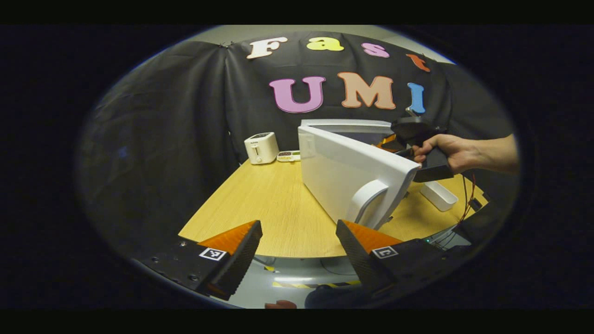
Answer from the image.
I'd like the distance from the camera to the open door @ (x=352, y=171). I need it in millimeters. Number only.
208
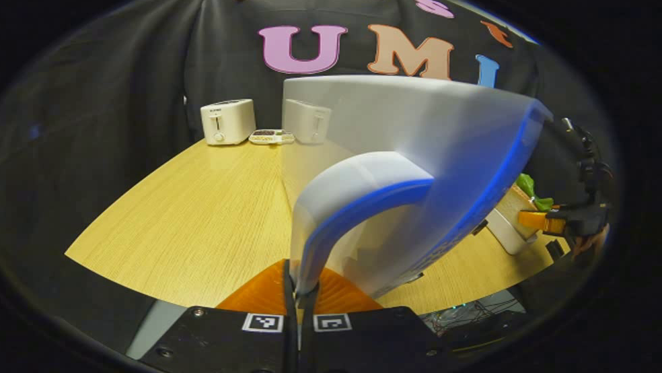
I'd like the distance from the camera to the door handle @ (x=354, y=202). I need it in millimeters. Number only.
71
